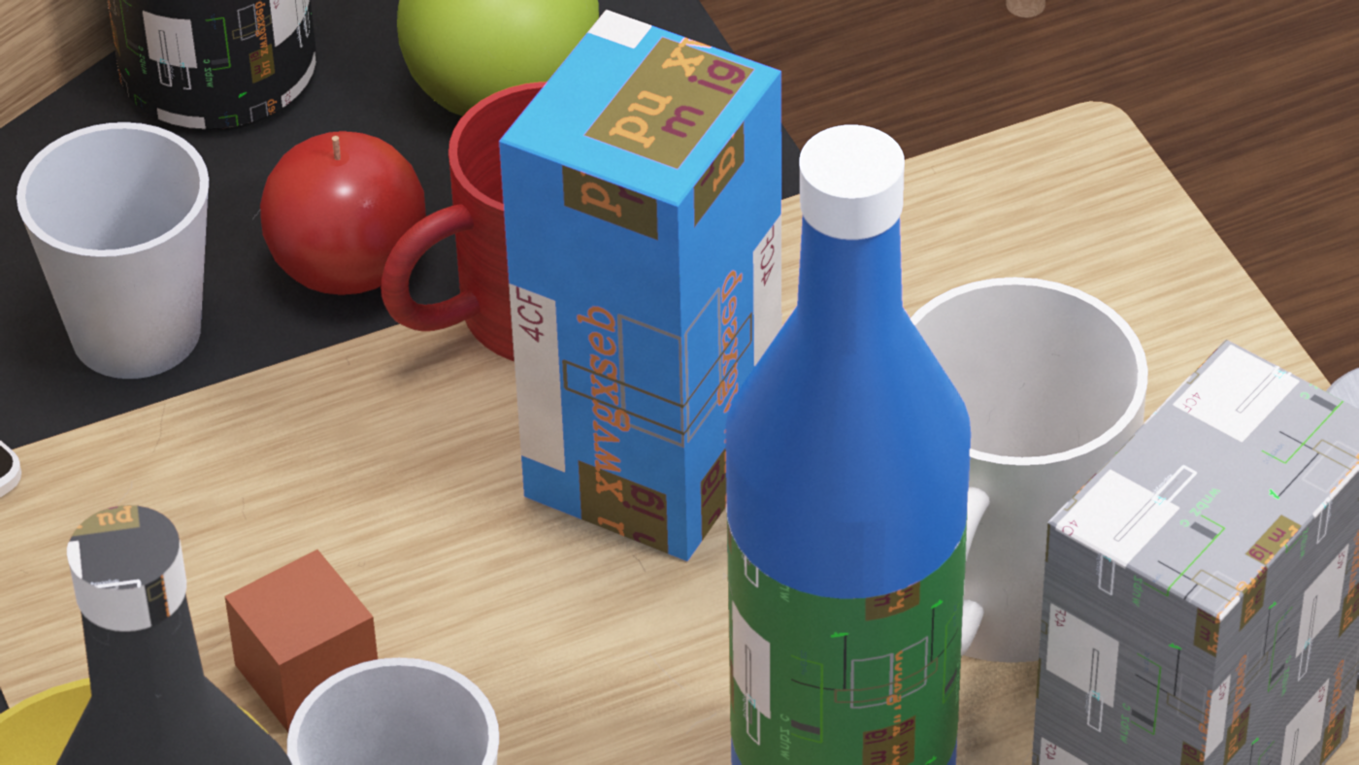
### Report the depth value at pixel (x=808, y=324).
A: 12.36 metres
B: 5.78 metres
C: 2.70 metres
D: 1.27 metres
D

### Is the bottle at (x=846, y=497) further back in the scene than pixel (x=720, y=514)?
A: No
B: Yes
A

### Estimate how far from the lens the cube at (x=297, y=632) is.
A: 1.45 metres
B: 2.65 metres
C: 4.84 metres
A

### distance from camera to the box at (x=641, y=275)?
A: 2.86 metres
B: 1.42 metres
B

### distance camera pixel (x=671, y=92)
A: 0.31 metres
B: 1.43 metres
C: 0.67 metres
B

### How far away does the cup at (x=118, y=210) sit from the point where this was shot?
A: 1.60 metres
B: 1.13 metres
A

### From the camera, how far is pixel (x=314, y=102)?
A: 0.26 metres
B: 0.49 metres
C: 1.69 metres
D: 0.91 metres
C

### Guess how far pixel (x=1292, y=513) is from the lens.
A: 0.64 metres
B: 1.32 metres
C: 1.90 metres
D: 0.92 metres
B

